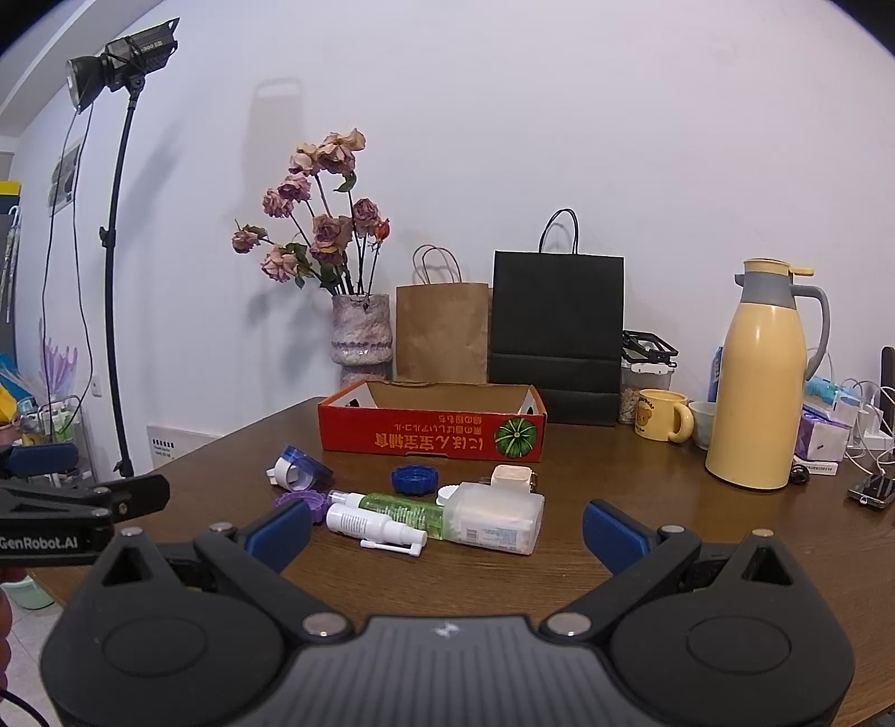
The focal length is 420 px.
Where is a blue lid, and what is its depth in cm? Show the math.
Pixel: (414, 479)
Opposite edges: (390, 480), (438, 480)
Size in pixels = 438 - 390 = 48 px
Real size ≈ 5.5 cm
Distance from the camera = focal length · real size / size in pixels = 420 · 5.5 / 48 = 48.1 cm
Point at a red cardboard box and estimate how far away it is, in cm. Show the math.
Pixel: (430, 433)
Opposite edges: (317, 416), (545, 424)
Size in pixels = √((545 - 317)² + (424 - 416)²) = 228 px
Real size ≈ 32.7 cm
Distance from the camera = focal length · real size / size in pixels = 420 · 32.7 / 228 = 60.2 cm
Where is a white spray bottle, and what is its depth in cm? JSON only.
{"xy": [371, 523], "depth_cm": 35.8}
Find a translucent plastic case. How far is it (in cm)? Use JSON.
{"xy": [497, 520], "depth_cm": 35.0}
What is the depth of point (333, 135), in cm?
56.8
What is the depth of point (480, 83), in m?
0.76
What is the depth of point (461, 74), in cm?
76.3
